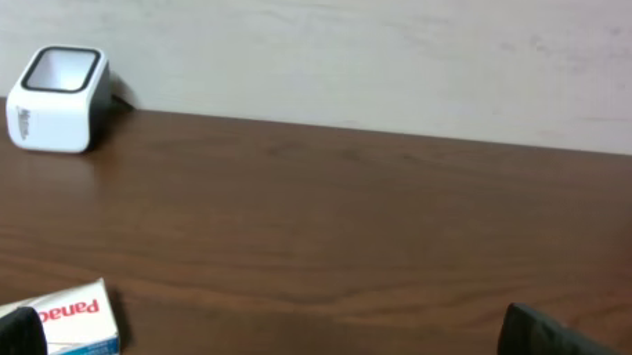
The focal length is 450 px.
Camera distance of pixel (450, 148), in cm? 59.4 centimetres.
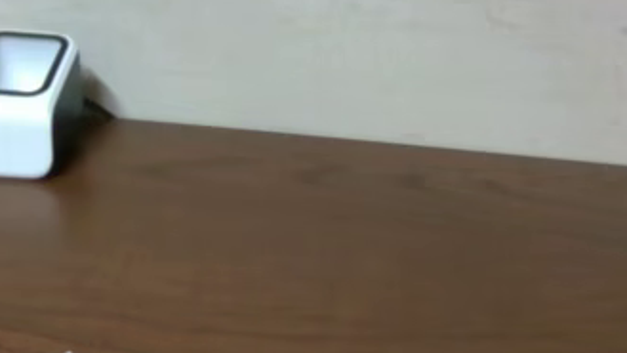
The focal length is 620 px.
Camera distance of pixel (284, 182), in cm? 51.4 centimetres.
